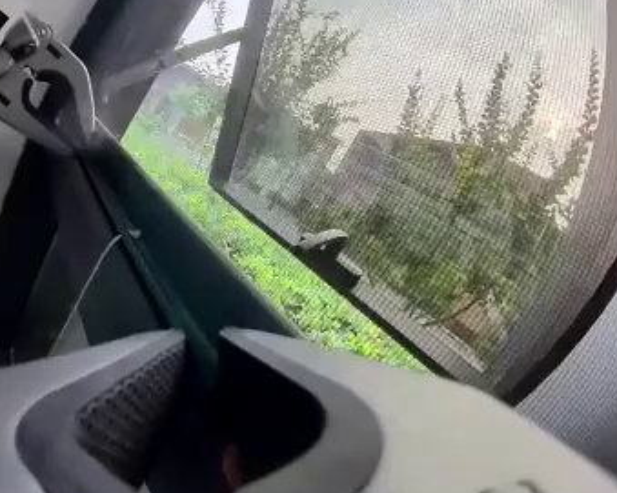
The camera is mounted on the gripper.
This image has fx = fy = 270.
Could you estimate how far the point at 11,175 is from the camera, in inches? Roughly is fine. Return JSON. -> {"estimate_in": 11}
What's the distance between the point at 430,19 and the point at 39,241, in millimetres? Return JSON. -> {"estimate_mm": 772}
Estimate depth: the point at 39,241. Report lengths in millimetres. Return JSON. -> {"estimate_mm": 367}
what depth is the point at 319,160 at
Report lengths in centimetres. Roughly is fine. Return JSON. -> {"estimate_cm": 48}
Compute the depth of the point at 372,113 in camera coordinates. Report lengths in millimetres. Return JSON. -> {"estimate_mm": 421}
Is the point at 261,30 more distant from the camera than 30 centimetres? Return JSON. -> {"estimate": true}
